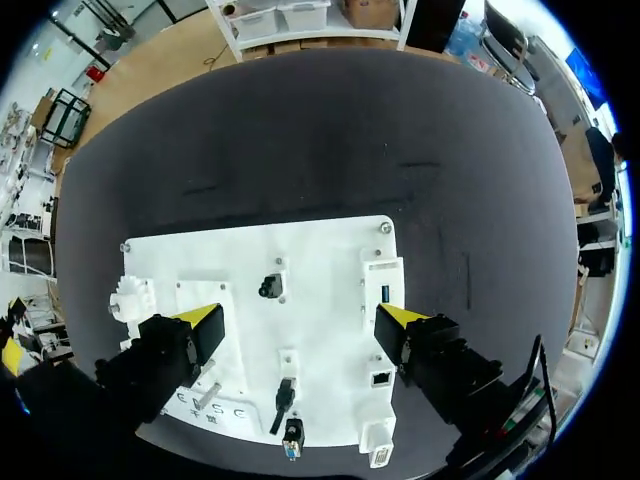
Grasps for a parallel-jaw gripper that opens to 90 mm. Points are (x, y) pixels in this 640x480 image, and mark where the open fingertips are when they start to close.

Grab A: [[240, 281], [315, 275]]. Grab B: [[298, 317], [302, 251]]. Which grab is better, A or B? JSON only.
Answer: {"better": "A", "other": "slips"}

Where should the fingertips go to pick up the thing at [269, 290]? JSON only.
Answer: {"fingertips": [[256, 284], [297, 287]]}

